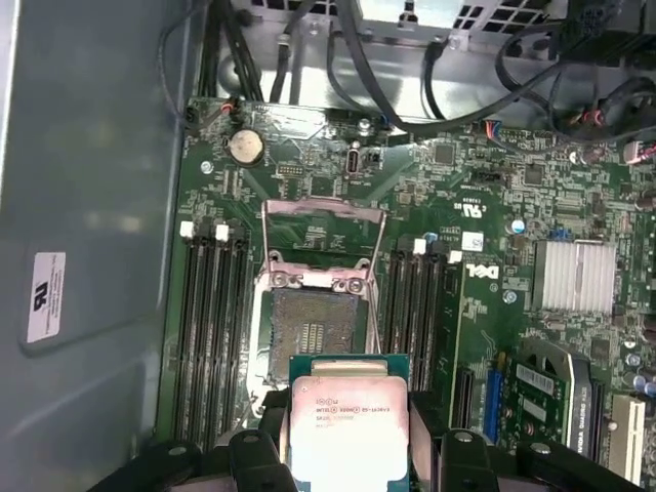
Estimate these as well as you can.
1. How far should the jaws open to grab the coin battery? Tell me briefly.
The breadth of the coin battery is about 0.023m.
2. How much distance separates the camera from the coin battery? Tell me briefly.
The z-distance from the camera to the coin battery is 0.247m.
3. Compute the depth of the finned heatsink in camera coordinates. Tell me briefly.
From where the picture was taken, the finned heatsink is about 0.247m away.
